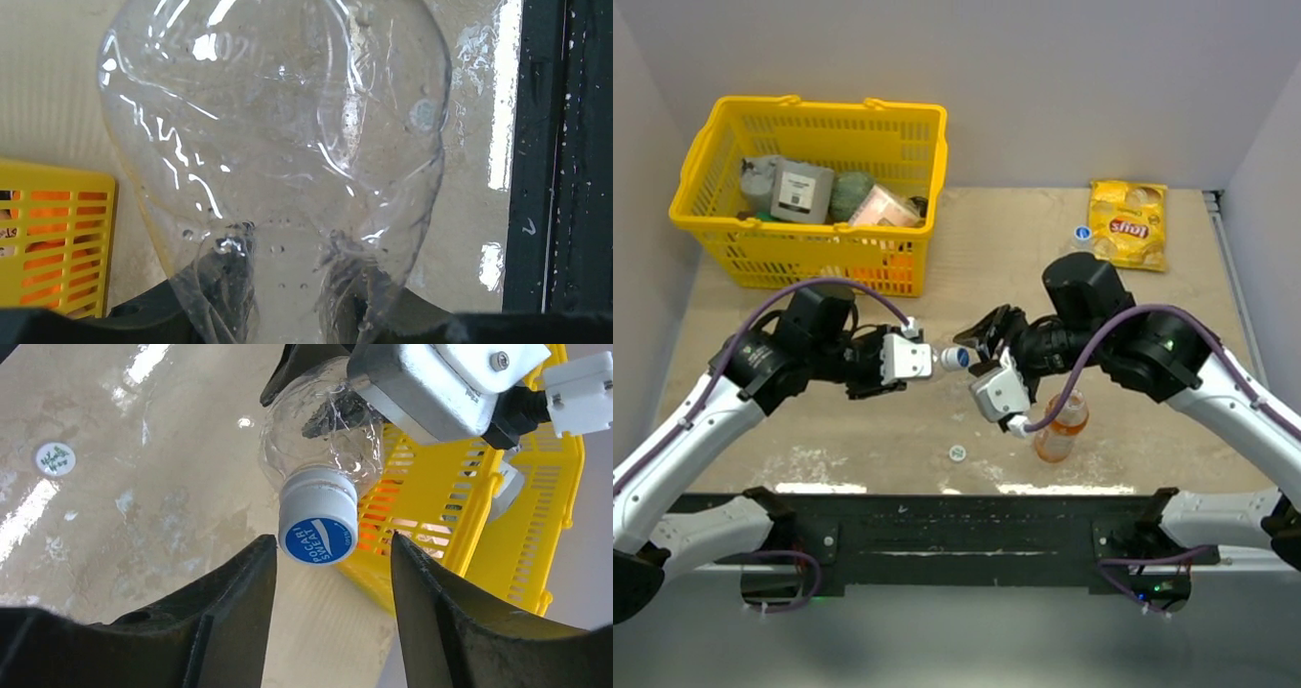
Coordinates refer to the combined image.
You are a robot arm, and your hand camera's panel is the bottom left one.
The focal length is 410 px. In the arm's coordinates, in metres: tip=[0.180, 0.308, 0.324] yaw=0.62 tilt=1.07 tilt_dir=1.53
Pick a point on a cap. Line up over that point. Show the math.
Cap: at (333, 550)
Where the gripper would land: (326, 541)
Error right in the image ≈ 0.004 m
Error up in the image ≈ -0.004 m
Image right, in the arm's axes = (cos(yaw), sin(yaw)) = (cos(0.62), sin(0.62)) = (0.814, 0.581)
Image up, in the arm's axes = (-sin(yaw), cos(yaw)) = (-0.581, 0.814)
Move = error right × image right + error up × image up = 0.004 × (0.814, 0.581) + (-0.004) × (-0.581, 0.814) = (0.006, -0.001) m
Target = tip + move = (0.180, 0.308) + (0.006, -0.001) = (0.186, 0.307) m
Length of the move = √(0.006² + (-0.001)²) = 0.006 m
Lined up before moving (within 0.02 m)? 0.006 < 0.02, so yes
